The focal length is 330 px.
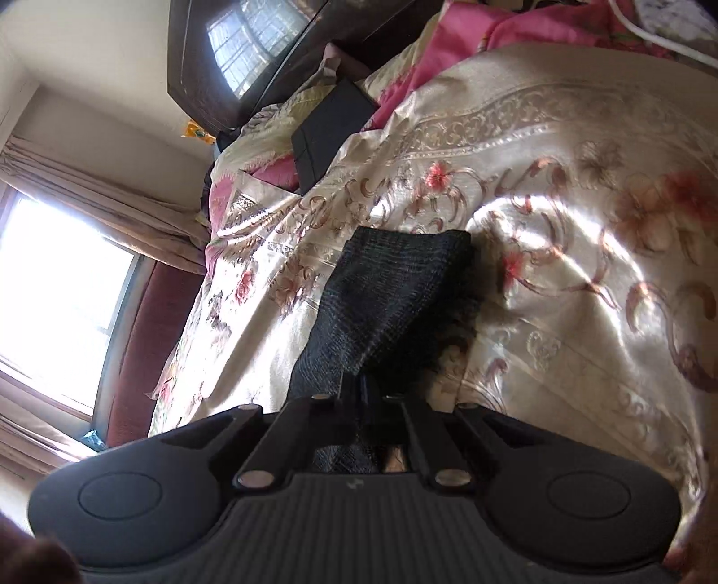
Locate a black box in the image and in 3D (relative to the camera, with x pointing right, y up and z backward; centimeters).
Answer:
[332, 131], at (-3.5, 26.0, -46.0)

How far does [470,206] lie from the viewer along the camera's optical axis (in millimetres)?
183

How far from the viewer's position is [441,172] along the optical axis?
0.21 meters

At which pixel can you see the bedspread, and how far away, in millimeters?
(561, 279), 113 millimeters

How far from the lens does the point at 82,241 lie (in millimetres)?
1853

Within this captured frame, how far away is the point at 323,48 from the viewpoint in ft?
1.84

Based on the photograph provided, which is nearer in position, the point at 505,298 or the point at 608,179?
the point at 608,179

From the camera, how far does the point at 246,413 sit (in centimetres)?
8.4

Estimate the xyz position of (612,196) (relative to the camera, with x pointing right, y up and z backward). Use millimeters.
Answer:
(88, 37, -85)

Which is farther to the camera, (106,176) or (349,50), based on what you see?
(106,176)

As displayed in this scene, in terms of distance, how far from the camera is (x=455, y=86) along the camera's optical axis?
19.6 cm

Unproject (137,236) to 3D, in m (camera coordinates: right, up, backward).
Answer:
(-1.436, 0.436, -1.832)

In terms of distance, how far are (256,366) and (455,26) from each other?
0.44 meters

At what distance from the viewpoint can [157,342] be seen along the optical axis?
198.7cm

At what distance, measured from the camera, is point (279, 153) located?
0.60 m

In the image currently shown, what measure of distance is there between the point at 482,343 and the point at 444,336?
0.064 feet

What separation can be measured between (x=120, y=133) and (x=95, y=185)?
427 mm

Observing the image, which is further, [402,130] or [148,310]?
[148,310]

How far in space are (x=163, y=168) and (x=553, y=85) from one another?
8.092 feet
